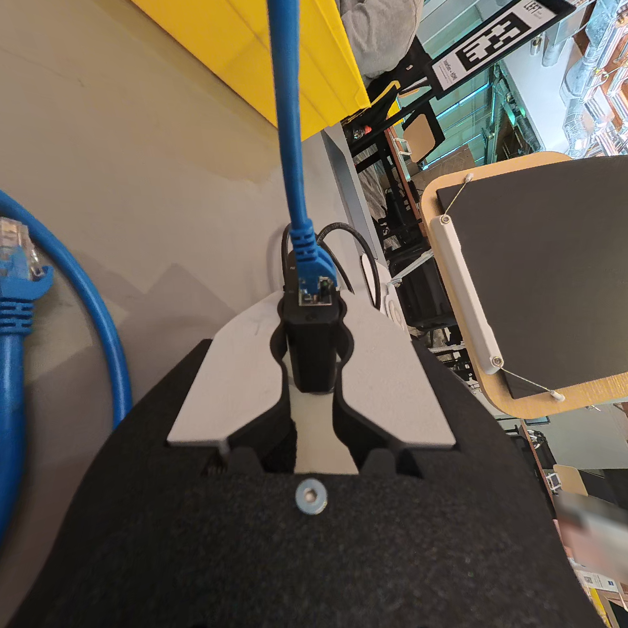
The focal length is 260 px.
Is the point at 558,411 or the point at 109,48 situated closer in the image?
the point at 109,48

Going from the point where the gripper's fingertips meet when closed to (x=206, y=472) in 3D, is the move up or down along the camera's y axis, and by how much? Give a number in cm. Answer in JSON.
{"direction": "down", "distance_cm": 4.4}

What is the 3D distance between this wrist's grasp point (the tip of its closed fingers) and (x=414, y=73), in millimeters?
1353

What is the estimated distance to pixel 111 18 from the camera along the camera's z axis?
16.5 centimetres

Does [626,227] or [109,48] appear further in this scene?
[626,227]

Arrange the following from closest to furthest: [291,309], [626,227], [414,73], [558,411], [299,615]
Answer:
[299,615] → [291,309] → [558,411] → [626,227] → [414,73]

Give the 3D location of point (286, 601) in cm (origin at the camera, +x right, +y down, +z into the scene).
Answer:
(-0.4, 4.2, 3.8)

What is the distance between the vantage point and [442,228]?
0.346 m

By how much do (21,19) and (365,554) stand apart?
0.784ft

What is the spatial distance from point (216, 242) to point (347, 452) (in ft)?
0.663

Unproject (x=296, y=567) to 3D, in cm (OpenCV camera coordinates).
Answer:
(-0.3, 4.0, 4.1)

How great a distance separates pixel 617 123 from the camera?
137.02 inches

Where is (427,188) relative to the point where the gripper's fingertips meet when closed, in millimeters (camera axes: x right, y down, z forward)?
(165, -172, 237)

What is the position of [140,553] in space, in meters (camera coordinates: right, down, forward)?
(-0.028, 0.038, 0.042)

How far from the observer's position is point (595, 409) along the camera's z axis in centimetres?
472.9

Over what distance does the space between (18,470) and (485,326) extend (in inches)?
15.03

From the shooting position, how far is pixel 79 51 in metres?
0.140

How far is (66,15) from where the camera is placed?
0.140 m

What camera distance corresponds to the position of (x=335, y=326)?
0.102m

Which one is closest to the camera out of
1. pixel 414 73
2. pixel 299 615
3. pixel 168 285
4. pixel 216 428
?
pixel 299 615

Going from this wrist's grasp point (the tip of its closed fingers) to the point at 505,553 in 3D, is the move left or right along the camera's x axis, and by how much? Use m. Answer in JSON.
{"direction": "right", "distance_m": 0.032}

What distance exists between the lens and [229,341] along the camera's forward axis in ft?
0.303

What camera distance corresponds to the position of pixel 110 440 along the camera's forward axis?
0.062 metres

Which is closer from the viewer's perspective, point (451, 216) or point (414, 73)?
point (451, 216)

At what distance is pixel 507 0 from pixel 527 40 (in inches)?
236.44

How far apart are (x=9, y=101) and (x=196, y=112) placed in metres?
0.123

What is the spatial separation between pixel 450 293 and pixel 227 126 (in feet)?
1.042
